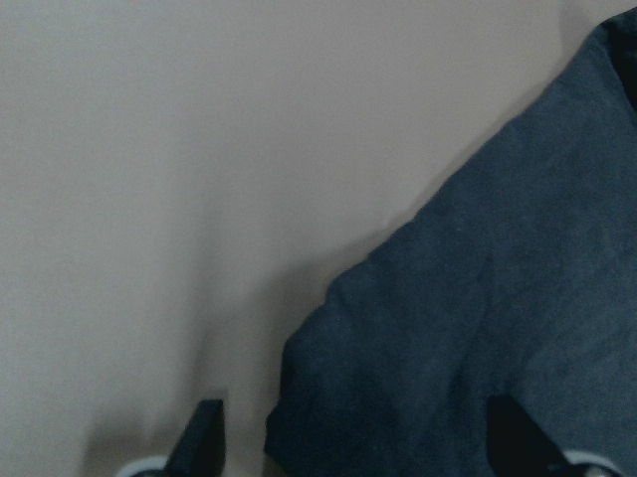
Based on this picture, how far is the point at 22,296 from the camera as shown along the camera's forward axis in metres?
0.15

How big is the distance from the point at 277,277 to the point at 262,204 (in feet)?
0.10

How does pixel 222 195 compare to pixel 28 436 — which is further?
pixel 222 195

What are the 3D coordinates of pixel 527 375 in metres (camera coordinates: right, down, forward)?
(0.094, 0.061, 0.209)

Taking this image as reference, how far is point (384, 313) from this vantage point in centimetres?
19.3

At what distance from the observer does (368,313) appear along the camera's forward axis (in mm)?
190

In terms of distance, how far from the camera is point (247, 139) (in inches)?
7.38

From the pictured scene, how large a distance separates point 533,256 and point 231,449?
0.545ft

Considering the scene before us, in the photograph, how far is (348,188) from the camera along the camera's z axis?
20.0 cm

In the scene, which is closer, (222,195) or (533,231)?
(222,195)

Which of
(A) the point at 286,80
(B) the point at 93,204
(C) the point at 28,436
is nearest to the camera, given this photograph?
(C) the point at 28,436

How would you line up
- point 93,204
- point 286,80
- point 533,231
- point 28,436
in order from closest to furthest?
point 28,436 < point 93,204 < point 286,80 < point 533,231

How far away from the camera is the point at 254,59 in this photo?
0.20 metres

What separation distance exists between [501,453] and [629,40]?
0.905 feet

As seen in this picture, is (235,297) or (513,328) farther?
(513,328)

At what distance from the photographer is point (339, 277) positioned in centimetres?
19.0

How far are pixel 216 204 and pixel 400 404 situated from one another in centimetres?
10.7

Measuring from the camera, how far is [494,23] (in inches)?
10.32

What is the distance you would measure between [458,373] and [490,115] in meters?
0.13

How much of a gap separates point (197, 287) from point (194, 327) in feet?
0.05

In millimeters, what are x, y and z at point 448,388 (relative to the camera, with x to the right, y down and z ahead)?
(55, 62, 195)

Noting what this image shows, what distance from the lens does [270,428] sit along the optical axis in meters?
0.17

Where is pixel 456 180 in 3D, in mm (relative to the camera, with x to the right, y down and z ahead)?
(66, -29, 223)
